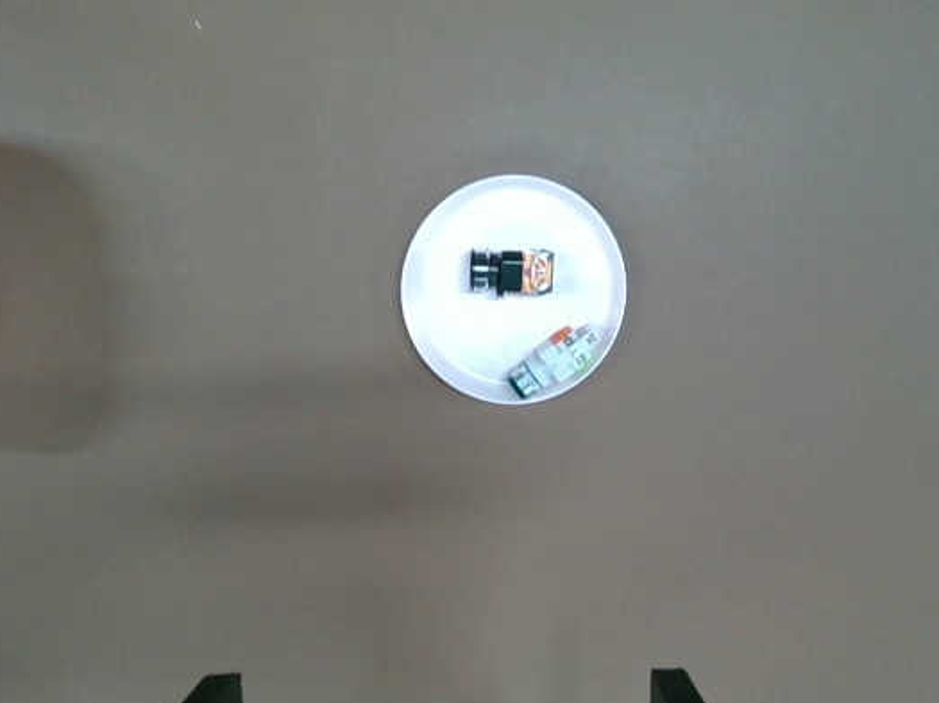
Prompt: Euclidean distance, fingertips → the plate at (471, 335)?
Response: About 18 in.

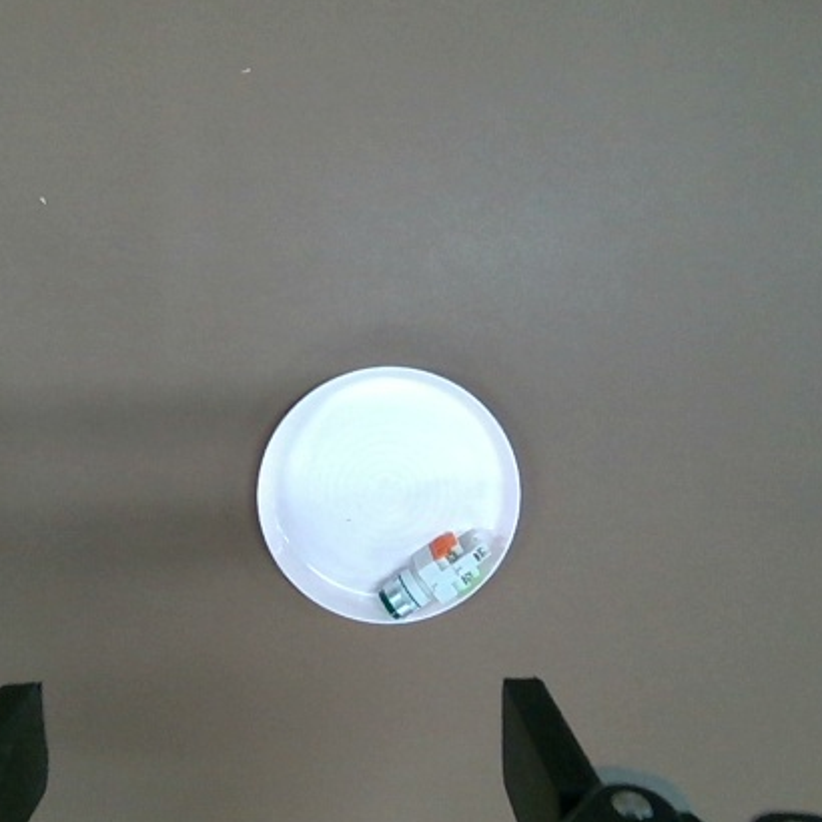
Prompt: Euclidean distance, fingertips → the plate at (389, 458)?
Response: About 16 in.

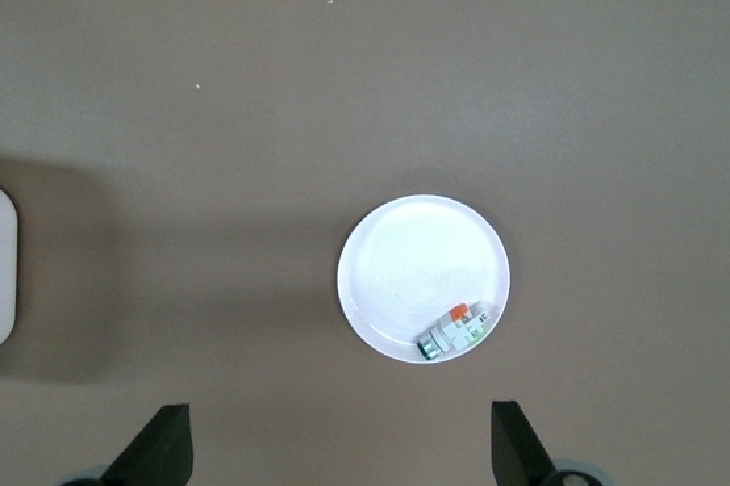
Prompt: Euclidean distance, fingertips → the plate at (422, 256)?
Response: About 16 in.

